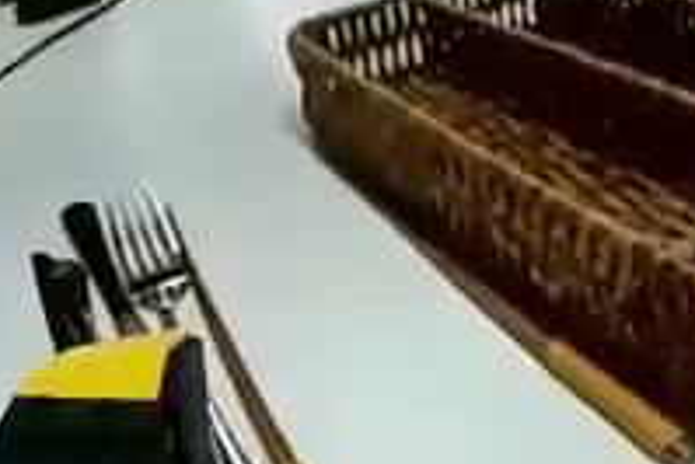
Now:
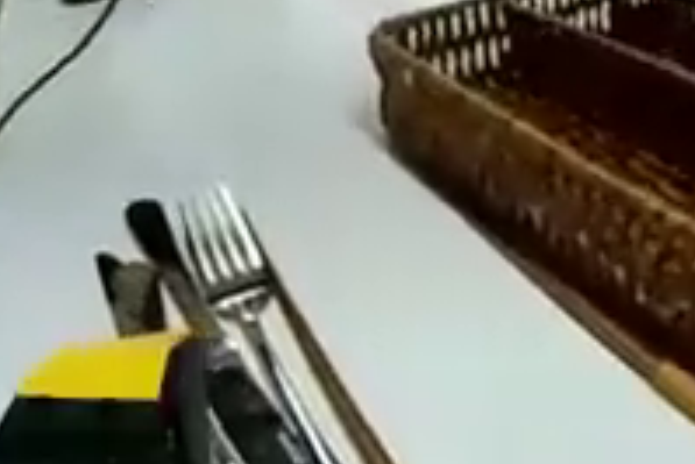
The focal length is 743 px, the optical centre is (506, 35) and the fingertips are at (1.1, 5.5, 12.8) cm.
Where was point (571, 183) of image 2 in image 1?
[461, 166]
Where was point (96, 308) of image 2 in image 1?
[32, 306]
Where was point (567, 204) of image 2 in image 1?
[462, 188]
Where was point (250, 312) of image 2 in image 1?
[168, 300]
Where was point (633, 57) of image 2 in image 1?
[540, 45]
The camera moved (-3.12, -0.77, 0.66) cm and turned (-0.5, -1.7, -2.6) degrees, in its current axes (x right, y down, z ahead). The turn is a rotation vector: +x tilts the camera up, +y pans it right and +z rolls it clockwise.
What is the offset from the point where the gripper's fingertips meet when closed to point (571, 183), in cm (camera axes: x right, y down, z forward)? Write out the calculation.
Match in image 1: (461, 166)
Lens distortion: small
Without the rotation = (461, 166) rotated by (0.5, 1.7, 2.6) degrees = (477, 157)
Shift in x = 477 - 571 = -94 px
Pixels from centre = 477 - 506 = -29 px
Depth = (focal length * move right - pixels from centre * move ahead) / shift = (743 * (-3.12) - (-29) * 0.66) / (-94) = (-2318.16 - (-19.14)) / (-94) = -2299.02 / (-94) = 24.5 cm
Right of the camera = (x - centre x) * depth / focal length = (571 - 506) * 24.5 / 743 = 2.1 cm
Down from the camera = (y - centre y) * depth / focal length = (183 - 35) * 24.5 / 743 = 4.9 cm
Offset = (right, down, depth) - fingertips = (2.1, 4.9, 24.5) - (1.1, 5.5, 12.8) = (1.0, -0.6, 11.7) cm
Between the fingers? no
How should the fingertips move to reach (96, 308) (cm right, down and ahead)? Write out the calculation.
Match in image 1: (32, 306)
Lens distortion: too large to triangulate
Estimated depth ~ 24.0 cm
Right of the camera ~ -15.8 cm
Down from the camera ~ 10.6 cm
Offset = (right, down, depth) - fingertips = (-15.8, 10.6, 24.0) - (1.1, 5.5, 12.8) = (-16.9, 5.1, 11.2) cm
Between the fingers? no
